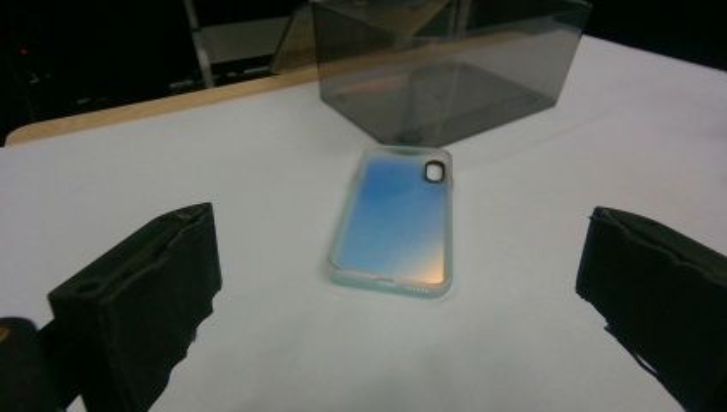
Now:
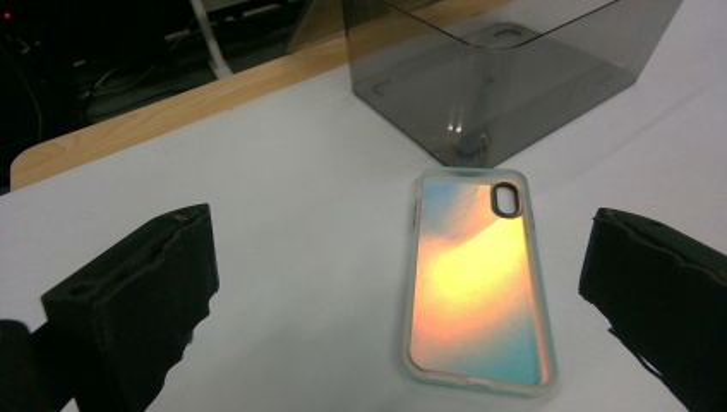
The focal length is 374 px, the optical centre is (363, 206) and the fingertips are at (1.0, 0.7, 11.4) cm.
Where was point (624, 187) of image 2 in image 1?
[535, 172]
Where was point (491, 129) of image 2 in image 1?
[431, 127]
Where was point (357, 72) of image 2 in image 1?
[325, 85]
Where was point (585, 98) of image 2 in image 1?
[509, 108]
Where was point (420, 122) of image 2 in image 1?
[375, 121]
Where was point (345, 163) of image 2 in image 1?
[305, 144]
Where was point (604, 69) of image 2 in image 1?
[529, 94]
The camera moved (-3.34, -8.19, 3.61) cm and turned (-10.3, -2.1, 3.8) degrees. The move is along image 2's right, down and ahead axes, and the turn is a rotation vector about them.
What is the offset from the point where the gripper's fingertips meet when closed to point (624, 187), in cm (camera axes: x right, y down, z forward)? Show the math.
In image 1: (535, 172)
Lens distortion: small
Without the rotation = (535, 172) rotated by (10.3, 2.1, -3.8) degrees = (554, 88)
Shift in y = 88 - 187 = -99 px
Pixels from centre = 88 - 206 = -118 px
Depth = (focal length * move down - pixels from centre * move ahead) / shift = (374 * (-8.19) - (-118) * 3.61) / (-99) = (-3063.06 - (-425.98)) / (-99) = -2637.08 / (-99) = 26.6 cm
Right of the camera ≈ 18.8 cm
Down from the camera ≈ -1.3 cm
From the fingertips = (right, down, depth) - fingertips = (18.8, -1.3, 26.6) - (1.0, 0.7, 11.4) = (17.8, -2.0, 15.2) cm
Is that point where the fingertips would close? no
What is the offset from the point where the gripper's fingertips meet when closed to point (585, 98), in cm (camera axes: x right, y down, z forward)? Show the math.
In image 1: (509, 108)
Lens distortion: small
Without the rotation = (509, 108) rotated by (10.3, 2.1, -3.8) degrees = (526, 18)
Shift in y = 18 - 98 = -80 px
Pixels from centre = 18 - 206 = -188 px
Depth = (focal length * move down - pixels from centre * move ahead) / shift = (374 * (-8.19) - (-188) * 3.61) / (-80) = (-3063.06 - (-678.68)) / (-80) = -2384.38 / (-80) = 29.8 cm
Right of the camera ≈ 17.9 cm
Down from the camera ≈ -8.7 cm
From the fingertips = (right, down, depth) - fingertips = (17.9, -8.7, 29.8) - (1.0, 0.7, 11.4) = (16.9, -9.4, 18.4) cm
Is that point where the fingertips would close? no
